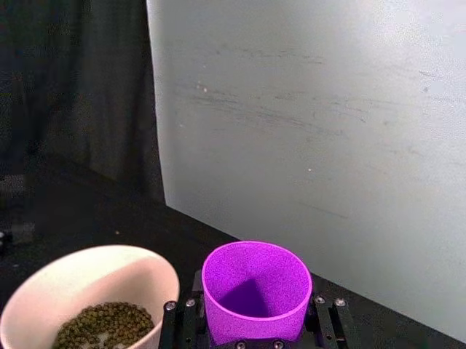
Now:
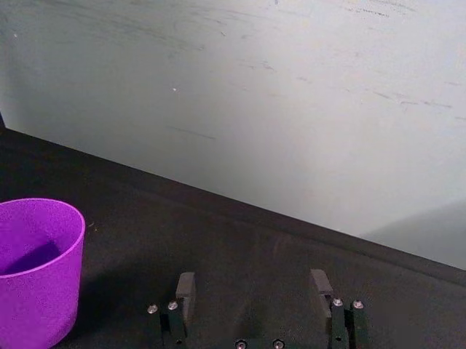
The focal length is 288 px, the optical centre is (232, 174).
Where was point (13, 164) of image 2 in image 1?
[190, 250]
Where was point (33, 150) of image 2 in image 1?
[203, 236]
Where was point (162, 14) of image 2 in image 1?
[303, 106]
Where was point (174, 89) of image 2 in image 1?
[309, 170]
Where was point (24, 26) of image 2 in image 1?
[188, 118]
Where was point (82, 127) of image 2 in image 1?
[221, 197]
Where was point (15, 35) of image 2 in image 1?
[180, 125]
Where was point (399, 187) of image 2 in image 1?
out of view
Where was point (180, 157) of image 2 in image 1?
[310, 233]
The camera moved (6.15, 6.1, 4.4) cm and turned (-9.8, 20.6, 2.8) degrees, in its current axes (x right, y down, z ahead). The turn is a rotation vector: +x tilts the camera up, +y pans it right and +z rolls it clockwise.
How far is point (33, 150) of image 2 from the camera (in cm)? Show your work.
Match in image 1: (203, 236)
Lens distortion: small
Without the rotation = (203, 236) rotated by (9.8, -20.6, -2.8) degrees = (94, 193)
Disparity in x = 94 - 33 = 61 px
Pixels from centre = 94 - 232 = -138 px
Depth = (focal length · move right - pixels from centre · move ahead) / disparity = (288 · 6.15 - (-138) · 4.4) / 61 = (1771.2 - (-607.2)) / 61 = 2378.4 / 61 = 39.0 cm
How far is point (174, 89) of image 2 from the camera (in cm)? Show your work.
Match in image 1: (309, 170)
Lens distortion: small
Without the rotation = (309, 170) rotated by (9.8, -20.6, -2.8) degrees = (202, 119)
Disparity in y = 119 - 89 = 30 px
Pixels from centre = 119 - 174 = -55 px
Depth = (focal length · move down - pixels from centre · move ahead) / disparity = (288 · 6.1 - (-55) · 4.4) / 30 = (1756.8 - (-242)) / 30 = 1998.8 / 30 = 66.6 cm
